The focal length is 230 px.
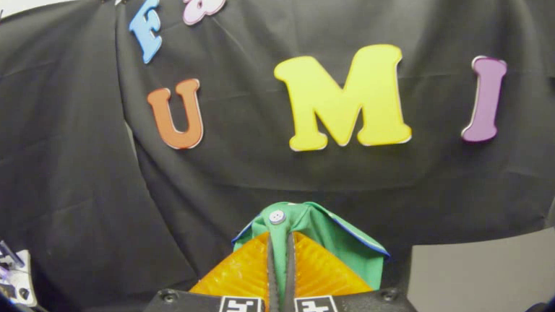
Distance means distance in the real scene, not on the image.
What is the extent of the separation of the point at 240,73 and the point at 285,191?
0.484m

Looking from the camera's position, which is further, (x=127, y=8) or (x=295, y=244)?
(x=127, y=8)

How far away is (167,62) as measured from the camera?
83.0 centimetres

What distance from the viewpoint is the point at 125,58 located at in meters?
0.892

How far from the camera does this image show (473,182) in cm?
53.1

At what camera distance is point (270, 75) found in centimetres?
67.3

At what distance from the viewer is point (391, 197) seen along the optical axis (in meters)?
0.664

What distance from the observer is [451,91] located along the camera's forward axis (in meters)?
0.483

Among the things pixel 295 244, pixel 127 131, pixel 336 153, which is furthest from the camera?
pixel 127 131

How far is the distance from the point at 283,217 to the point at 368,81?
0.553 m

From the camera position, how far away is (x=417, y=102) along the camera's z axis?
1.768 ft

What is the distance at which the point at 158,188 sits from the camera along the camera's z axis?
3.396 feet

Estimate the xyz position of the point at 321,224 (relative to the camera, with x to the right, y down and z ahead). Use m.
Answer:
(0.031, 0.056, 0.158)

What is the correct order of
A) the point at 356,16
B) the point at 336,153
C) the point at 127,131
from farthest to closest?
the point at 127,131, the point at 336,153, the point at 356,16

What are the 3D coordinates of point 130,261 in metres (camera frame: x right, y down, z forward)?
(-0.775, 0.658, 0.915)

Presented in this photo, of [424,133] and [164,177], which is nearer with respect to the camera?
[424,133]

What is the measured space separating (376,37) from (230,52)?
466mm

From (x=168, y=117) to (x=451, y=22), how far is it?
108.5 cm

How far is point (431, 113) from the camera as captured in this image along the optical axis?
532 mm

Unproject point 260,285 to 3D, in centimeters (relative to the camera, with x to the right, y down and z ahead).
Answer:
(-0.8, 6.7, 8.8)

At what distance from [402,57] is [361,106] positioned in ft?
0.657

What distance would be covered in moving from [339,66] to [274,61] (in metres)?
0.197

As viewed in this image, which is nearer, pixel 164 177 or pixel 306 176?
pixel 306 176
